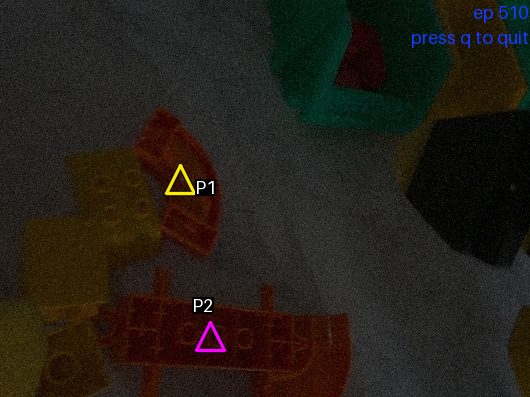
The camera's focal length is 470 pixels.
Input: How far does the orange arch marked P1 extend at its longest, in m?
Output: About 0.087 m
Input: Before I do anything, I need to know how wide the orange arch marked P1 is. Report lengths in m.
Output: About 0.034 m
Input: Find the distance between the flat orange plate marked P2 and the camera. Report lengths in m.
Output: About 0.232 m
